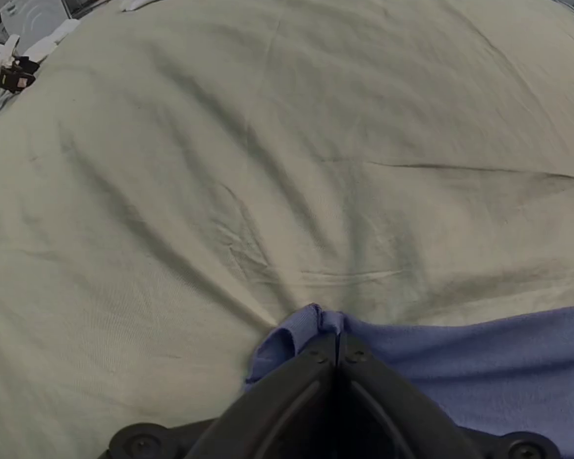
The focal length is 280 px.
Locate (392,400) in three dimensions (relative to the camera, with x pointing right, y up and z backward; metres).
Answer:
(0.027, -0.048, -0.064)

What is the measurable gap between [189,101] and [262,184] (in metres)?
0.10

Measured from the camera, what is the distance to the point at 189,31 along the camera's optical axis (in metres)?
0.24

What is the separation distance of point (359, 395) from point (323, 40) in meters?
0.23

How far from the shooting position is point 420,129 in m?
0.13

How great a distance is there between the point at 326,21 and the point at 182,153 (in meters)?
0.19

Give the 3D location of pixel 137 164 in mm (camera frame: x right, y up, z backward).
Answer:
(-88, 36, -147)

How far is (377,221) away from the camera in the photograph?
11.5 cm

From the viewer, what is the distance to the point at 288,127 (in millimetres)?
142

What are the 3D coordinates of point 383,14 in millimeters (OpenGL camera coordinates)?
(87, 219, -213)

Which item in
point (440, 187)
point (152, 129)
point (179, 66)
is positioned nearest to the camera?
point (440, 187)

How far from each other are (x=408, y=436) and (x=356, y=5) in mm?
348

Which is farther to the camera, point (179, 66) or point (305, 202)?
point (179, 66)

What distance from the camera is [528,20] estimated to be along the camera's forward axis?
8.85 inches

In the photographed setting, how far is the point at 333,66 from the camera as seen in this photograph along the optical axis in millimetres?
167

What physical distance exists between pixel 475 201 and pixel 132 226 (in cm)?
17.0

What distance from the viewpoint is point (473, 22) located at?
20.5 centimetres

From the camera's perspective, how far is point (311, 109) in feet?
0.48

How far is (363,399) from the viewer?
7.0cm

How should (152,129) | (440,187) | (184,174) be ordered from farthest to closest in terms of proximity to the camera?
(152,129) → (184,174) → (440,187)

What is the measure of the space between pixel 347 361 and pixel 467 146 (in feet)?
0.40

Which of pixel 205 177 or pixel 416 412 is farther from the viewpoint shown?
pixel 205 177

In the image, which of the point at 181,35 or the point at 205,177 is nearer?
the point at 205,177
